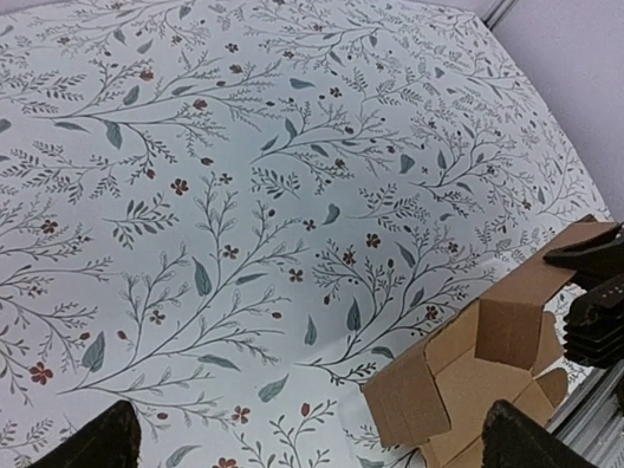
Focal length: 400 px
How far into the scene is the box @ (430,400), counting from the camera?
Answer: Approximately 8.5 inches
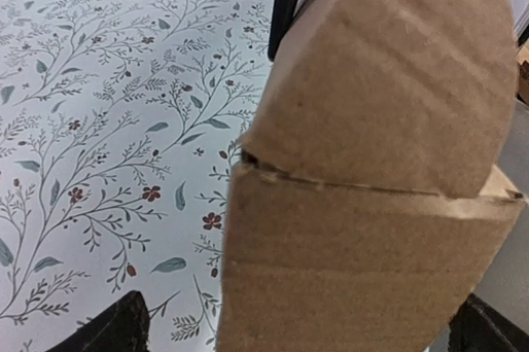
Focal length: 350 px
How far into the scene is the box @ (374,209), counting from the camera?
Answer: Approximately 2.0 inches
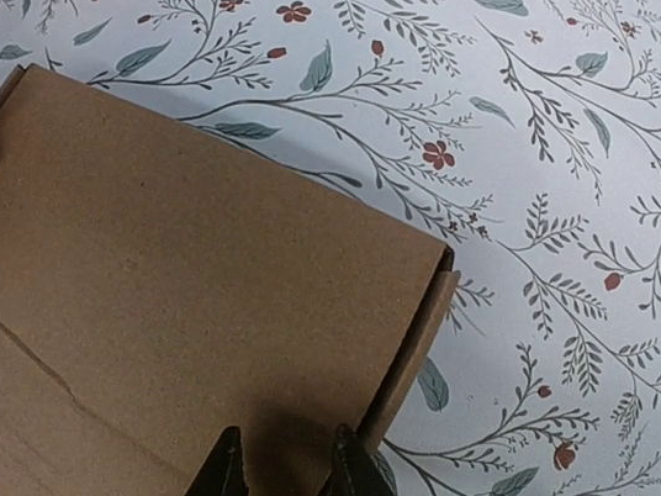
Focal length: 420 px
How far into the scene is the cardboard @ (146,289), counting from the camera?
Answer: Approximately 4.5 inches
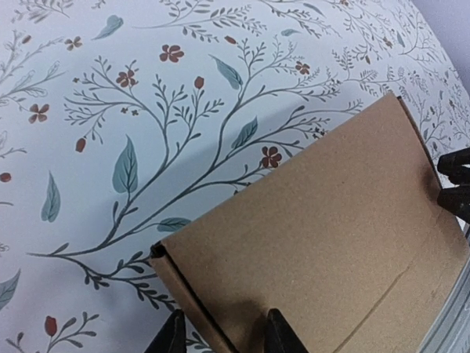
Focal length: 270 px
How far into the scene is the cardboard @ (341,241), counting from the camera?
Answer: Approximately 4.4 inches
